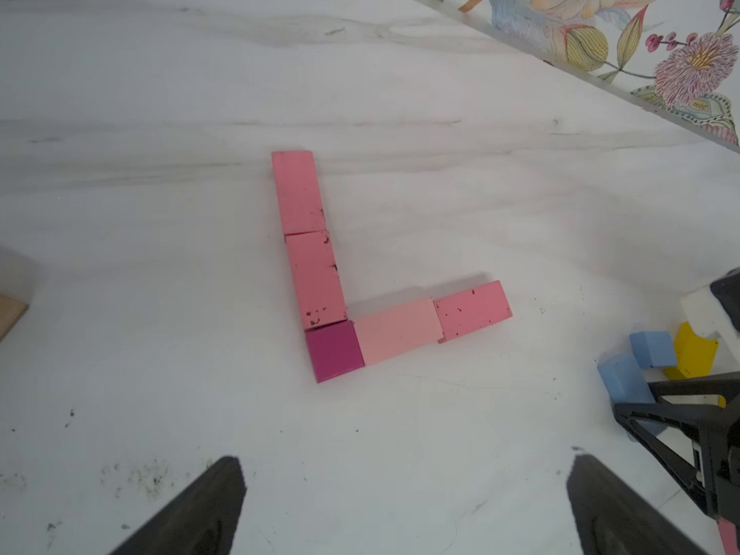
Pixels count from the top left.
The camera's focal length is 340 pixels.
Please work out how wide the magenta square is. Somewhere near 30 mm.
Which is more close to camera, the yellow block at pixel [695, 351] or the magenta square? The magenta square sits closer.
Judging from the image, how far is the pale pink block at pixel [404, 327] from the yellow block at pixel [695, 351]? 272 mm or so.
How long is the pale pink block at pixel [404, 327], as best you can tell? close to 58 mm
